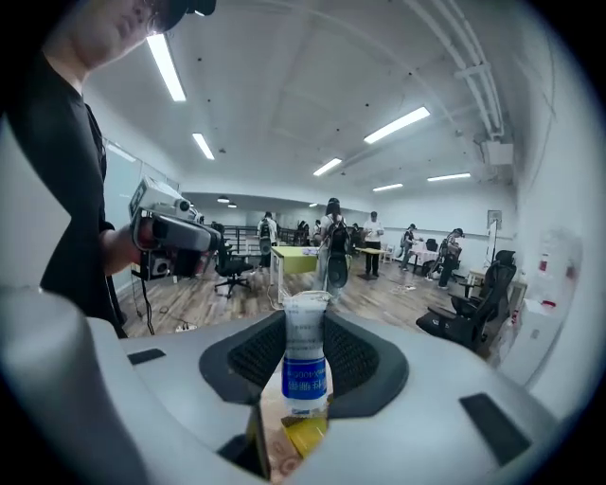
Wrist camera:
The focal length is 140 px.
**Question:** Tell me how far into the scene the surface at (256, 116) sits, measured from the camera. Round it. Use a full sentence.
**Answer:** From where the picture was taken, the surface at (256, 116) is about 2.7 m away.

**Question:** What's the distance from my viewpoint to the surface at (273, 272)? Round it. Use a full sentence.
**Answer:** The distance from the camera to the surface at (273, 272) comes out to 2.8 m.

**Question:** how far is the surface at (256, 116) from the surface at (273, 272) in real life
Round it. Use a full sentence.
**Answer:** Going straight from the surface at (273, 272) to the surface at (256, 116) covers 3.6 m.

